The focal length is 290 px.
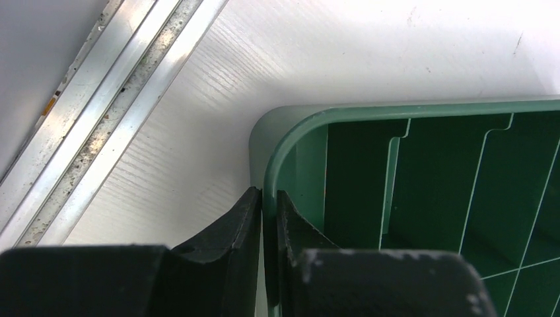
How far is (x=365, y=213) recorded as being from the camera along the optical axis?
0.605ft

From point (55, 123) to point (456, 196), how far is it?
25.1 cm

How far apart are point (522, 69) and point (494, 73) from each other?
0.031 meters

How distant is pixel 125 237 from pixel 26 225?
0.175ft

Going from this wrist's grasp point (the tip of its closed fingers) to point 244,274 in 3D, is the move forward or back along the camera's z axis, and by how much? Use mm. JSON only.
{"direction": "back", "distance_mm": 66}

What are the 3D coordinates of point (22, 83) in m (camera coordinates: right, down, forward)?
(-0.132, -0.040, 0.145)

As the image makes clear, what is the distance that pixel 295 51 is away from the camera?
17.6cm

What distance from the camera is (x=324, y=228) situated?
8.74 inches

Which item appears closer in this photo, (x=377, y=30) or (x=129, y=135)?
(x=129, y=135)

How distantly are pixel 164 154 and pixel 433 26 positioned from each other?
0.201 m

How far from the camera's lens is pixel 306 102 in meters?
0.188

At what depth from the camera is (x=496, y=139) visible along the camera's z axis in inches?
8.85

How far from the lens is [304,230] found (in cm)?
9.0

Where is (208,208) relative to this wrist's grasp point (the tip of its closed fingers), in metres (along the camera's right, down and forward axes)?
(-0.041, 0.014, 0.040)

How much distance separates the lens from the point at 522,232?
213mm

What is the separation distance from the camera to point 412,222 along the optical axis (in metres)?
0.224

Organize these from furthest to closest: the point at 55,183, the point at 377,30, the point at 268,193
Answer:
the point at 377,30 > the point at 55,183 > the point at 268,193

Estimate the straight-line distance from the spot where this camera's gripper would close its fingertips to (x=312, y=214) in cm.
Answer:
7.7

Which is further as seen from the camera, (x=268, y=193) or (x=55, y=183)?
(x=55, y=183)

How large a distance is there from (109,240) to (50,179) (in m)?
0.049

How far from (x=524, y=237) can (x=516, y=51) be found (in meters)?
0.146

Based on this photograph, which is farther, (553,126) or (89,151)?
(553,126)

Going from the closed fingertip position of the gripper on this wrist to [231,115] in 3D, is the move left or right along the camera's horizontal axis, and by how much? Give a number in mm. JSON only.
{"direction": "left", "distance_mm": 24}

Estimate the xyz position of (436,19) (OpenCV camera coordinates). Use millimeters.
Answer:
(111, -100, 198)

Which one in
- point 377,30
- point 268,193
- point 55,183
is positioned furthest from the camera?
point 377,30

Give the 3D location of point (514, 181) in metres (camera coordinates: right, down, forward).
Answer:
(0.182, 0.015, 0.218)

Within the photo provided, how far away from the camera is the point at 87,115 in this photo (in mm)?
160
